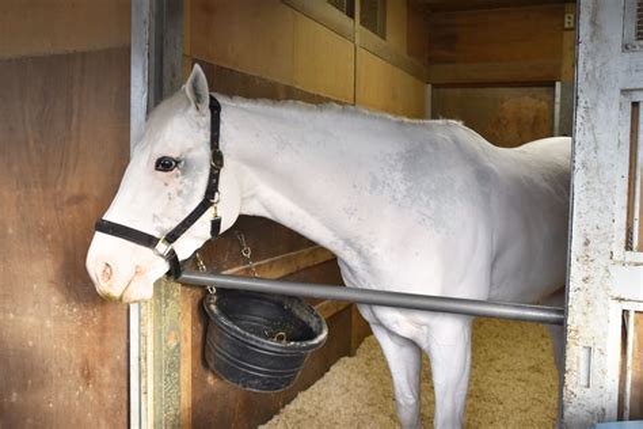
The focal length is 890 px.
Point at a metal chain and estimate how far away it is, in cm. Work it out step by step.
Location: (246, 253)
Edge pixels: (238, 231), (255, 276)
Size in pixels = √((255 - 238)² + (276 - 231)²) = 48 px
True size ≈ 16.6 cm
Depth = focal length × true size / size in pixels = 890 × 16.6 / 48 = 307.8 cm
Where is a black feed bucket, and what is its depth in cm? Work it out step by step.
Location: (261, 338)
Edge pixels: (208, 333), (323, 342)
Size in pixels = √((323 - 208)² + (342 - 333)²) = 115 px
True size ≈ 37.9 cm
Depth = focal length × true size / size in pixels = 890 × 37.9 / 115 = 293.3 cm
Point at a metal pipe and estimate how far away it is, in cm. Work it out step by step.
Location: (383, 299)
Edge pixels: (179, 277), (562, 318)
Size in pixels = √((562 - 179)² + (318 - 277)²) = 385 px
True size ≈ 105.7 cm
Depth = focal length × true size / size in pixels = 890 × 105.7 / 385 = 244.3 cm
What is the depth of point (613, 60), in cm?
216.5
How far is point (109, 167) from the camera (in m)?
2.93
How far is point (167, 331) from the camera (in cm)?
298.9
